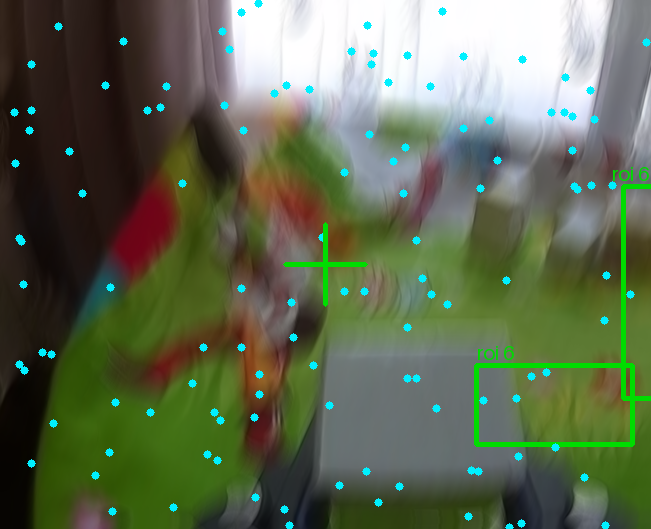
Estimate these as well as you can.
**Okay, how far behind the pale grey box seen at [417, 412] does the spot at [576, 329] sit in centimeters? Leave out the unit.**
23.9

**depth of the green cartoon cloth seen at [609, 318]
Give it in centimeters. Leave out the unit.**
33.7

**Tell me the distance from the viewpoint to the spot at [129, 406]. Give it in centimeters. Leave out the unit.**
22.6

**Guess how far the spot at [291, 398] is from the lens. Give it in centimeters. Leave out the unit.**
27.5

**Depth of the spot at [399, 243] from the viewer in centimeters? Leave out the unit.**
44.0

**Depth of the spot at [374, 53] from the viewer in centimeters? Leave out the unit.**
60.8

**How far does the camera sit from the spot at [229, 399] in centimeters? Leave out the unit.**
26.7

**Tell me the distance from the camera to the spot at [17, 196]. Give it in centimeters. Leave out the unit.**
50.2

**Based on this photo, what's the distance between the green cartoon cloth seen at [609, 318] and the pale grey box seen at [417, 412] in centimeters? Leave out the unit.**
33.4

